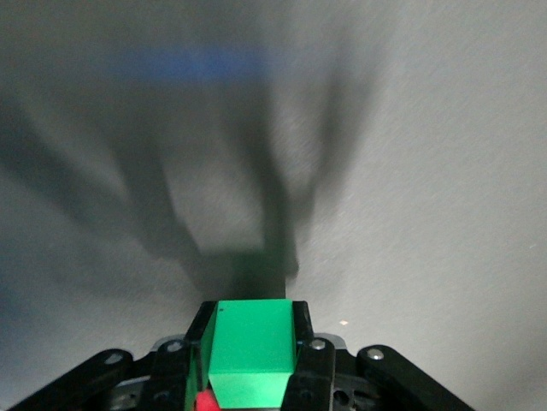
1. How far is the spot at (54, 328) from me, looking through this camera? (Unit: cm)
18.5cm
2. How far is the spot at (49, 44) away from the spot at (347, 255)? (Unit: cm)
13.8cm
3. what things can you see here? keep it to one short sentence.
a black gripper, a green block, a bit of something red, and a plain grey surface with shadows on it.
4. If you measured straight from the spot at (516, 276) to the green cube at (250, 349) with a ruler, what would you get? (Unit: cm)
14.4cm
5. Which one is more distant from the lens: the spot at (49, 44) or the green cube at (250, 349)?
the green cube at (250, 349)
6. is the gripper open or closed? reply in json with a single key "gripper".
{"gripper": "closed"}
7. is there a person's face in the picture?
no, there isn't
